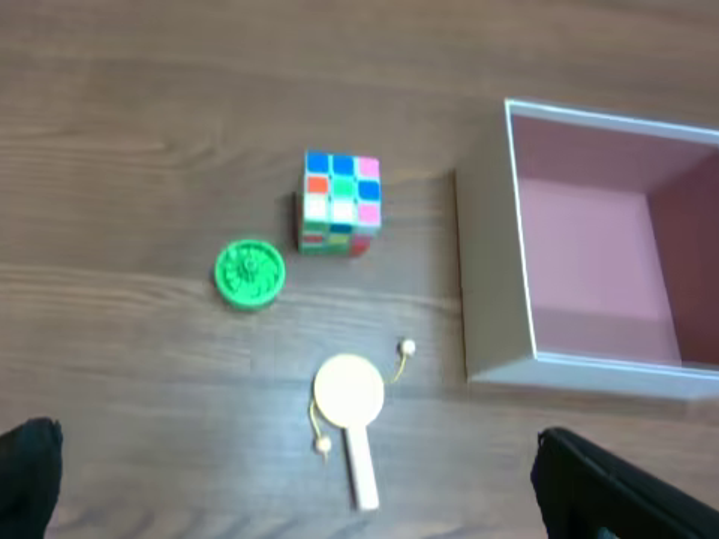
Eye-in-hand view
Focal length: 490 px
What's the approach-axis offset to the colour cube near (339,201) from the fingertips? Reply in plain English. 0.264 metres from the fingertips.
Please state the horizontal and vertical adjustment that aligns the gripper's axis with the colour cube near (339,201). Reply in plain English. To center the colour cube near (339,201) on the tool axis, the gripper moves 0.028 metres to the right and 0.036 metres down.
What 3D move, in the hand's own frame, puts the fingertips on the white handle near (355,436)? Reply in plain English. Go 0.038 metres to the right, 0.177 metres down and 0.179 metres forward.
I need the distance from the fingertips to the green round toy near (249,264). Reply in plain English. Looks like 0.266 metres.
